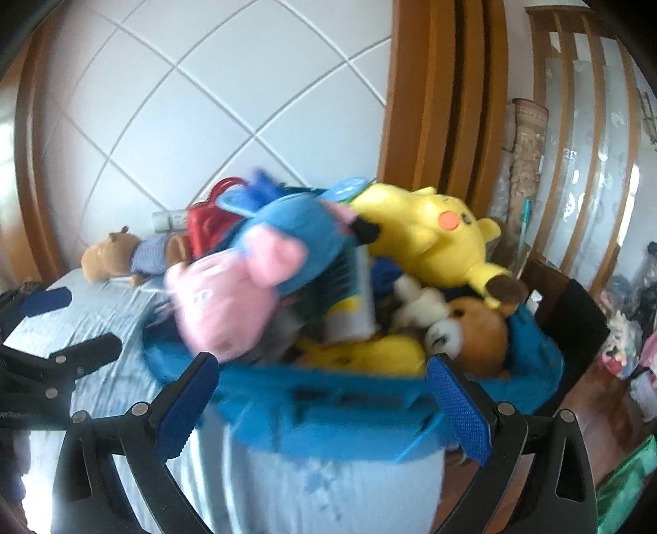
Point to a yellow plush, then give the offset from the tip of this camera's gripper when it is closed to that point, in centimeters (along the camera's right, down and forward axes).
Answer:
[431, 234], offset (12.1, -8.7, 13.4)

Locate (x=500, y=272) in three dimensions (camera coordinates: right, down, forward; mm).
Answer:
(188, -8, 220)

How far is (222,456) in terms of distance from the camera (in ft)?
1.072

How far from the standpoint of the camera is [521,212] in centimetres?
85.7

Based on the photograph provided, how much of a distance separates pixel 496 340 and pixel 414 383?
121mm

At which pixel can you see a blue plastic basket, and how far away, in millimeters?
[329,411], 177 millimeters

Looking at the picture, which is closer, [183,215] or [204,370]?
[204,370]

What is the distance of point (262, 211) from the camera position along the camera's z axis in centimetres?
22.3

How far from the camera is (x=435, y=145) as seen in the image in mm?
694

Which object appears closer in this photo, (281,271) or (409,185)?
(281,271)

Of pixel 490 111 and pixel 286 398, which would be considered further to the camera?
pixel 490 111

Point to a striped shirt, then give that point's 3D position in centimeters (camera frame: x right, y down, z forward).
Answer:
(152,254), at (-54.3, -7.9, 66.6)

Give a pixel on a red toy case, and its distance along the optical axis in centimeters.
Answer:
[205, 230], 65.6 centimeters

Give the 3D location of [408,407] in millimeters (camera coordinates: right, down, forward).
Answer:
(67, 101, 174)

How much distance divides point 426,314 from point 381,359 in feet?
0.247

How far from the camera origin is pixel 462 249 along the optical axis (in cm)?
27.1

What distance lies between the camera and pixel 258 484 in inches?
11.70

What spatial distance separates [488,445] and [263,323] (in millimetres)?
166

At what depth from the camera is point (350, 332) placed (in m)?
0.215

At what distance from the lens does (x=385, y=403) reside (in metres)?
0.176

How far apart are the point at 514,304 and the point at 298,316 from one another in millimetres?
242
